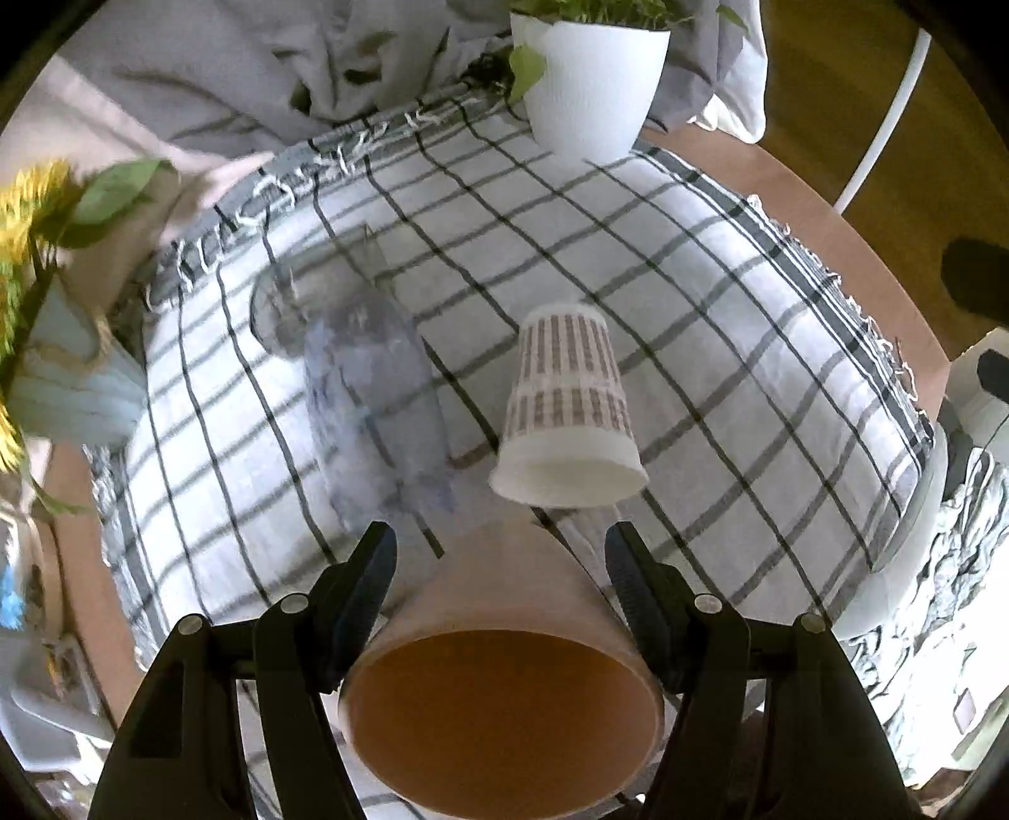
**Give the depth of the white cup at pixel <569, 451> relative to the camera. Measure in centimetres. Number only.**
14.9

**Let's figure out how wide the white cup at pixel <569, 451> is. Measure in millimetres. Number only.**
57

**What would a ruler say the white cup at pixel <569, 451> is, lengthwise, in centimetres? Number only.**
10.5

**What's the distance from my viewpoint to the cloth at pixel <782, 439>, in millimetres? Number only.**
211

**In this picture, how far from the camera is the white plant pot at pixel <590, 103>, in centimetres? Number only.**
23.9

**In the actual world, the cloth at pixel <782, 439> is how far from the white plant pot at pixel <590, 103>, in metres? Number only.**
0.310

